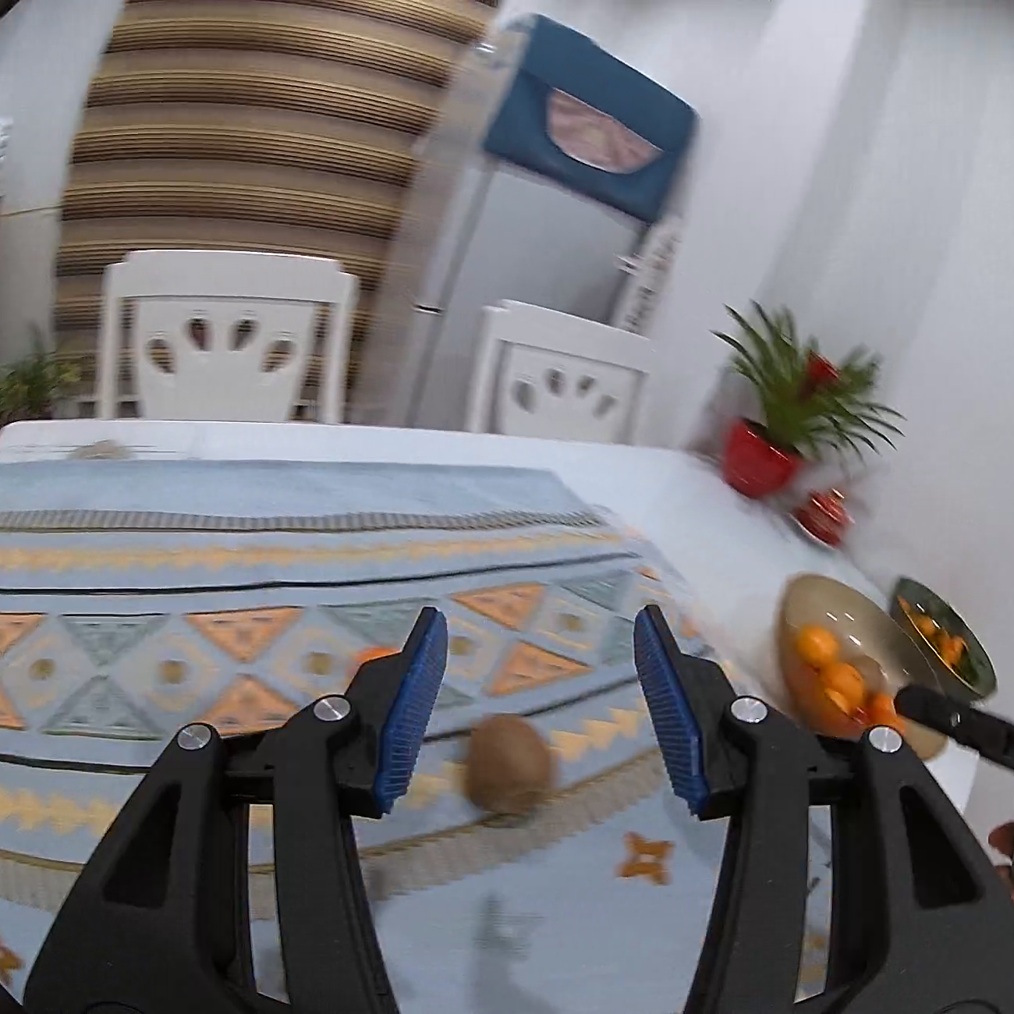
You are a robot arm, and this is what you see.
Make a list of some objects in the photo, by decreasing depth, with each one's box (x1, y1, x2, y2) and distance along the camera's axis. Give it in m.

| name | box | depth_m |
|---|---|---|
| refrigerator | [350, 15, 697, 430] | 0.922 |
| red flower pot | [722, 419, 803, 498] | 0.789 |
| white chair | [467, 301, 653, 443] | 0.755 |
| green potted plant | [714, 303, 902, 498] | 0.718 |
| white chair | [97, 250, 357, 423] | 0.511 |
| beige bowl | [775, 575, 946, 760] | 0.459 |
| orange fruit | [795, 624, 839, 669] | 0.433 |
| orange fruit | [867, 693, 904, 732] | 0.385 |
| orange fruit | [819, 662, 867, 714] | 0.382 |
| brown round fruit | [464, 714, 555, 816] | 0.219 |

